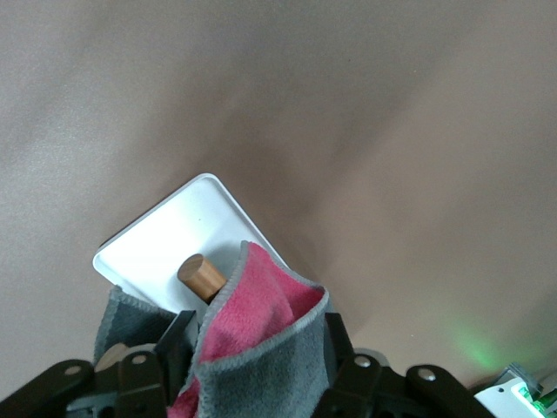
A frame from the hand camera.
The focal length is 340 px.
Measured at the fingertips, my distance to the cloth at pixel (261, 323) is 8 millimeters.
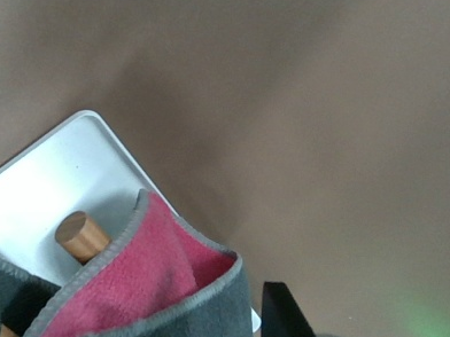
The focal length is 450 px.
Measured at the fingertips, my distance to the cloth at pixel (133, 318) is 5 millimeters.
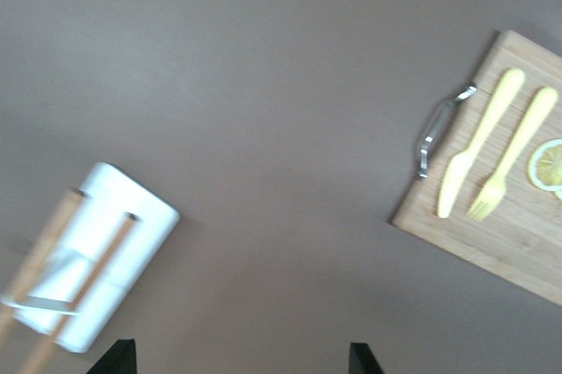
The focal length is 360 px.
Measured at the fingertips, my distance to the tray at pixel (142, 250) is 310 millimeters.
